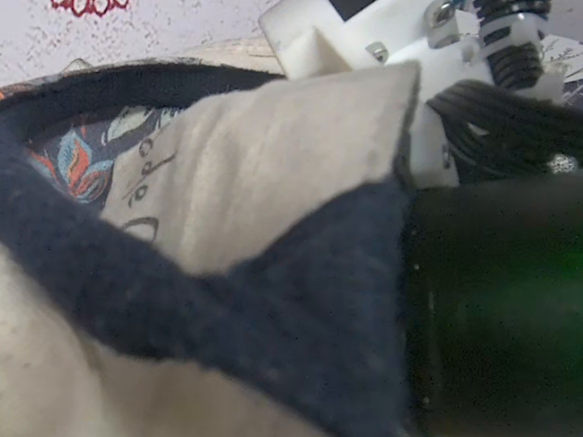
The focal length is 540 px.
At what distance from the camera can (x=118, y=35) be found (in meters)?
0.558

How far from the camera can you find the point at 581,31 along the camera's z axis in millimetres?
785

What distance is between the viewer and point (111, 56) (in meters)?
0.562

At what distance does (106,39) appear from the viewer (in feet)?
1.808

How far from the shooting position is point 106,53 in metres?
0.558

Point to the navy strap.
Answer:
(103, 270)

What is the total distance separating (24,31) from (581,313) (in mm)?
517

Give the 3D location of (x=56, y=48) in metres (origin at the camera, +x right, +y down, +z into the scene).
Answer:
(-0.229, -0.164, 0.519)

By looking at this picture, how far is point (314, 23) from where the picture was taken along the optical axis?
180mm

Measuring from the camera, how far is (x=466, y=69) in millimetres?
186

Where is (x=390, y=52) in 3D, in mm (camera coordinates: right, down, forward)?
(24, -42, 176)

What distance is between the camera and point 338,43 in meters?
0.175

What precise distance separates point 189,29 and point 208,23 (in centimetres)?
2.2
